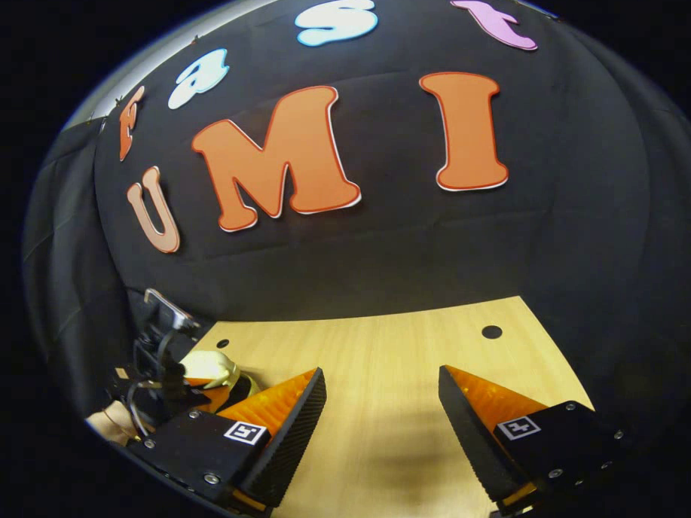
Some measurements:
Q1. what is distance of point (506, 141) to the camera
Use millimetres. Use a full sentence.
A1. In this image, the depth of point (506, 141) is roughly 361 mm.

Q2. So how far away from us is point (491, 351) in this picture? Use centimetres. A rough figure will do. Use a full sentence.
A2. The depth of point (491, 351) is 44 cm.

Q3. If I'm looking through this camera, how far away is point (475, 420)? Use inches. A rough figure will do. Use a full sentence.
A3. Point (475, 420) sits 3 in from the camera.

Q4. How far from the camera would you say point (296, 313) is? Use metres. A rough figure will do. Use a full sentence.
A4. Point (296, 313) appears at a camera distance of 0.71 m.

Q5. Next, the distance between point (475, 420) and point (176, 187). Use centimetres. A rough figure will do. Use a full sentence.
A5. The Euclidean distance from point (475, 420) to point (176, 187) measures 74 cm.

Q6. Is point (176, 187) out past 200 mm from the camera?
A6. Yes

